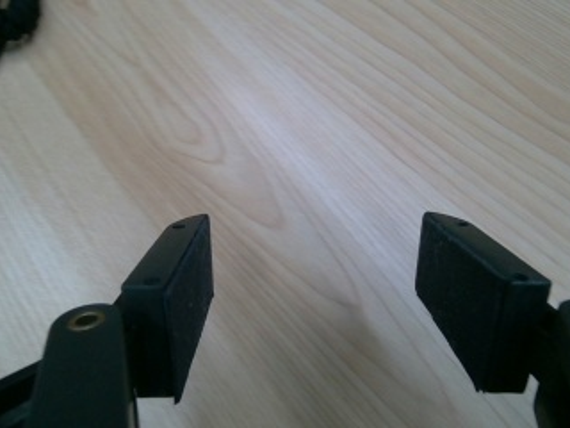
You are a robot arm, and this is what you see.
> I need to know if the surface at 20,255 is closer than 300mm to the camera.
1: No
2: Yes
2: Yes
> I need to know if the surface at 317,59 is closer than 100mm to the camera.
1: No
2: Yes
1: No
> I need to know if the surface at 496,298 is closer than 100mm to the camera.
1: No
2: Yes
2: Yes
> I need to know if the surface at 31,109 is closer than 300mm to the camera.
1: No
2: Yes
2: Yes
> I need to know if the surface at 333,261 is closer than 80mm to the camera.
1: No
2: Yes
1: No
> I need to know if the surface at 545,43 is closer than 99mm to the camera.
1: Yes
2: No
2: No
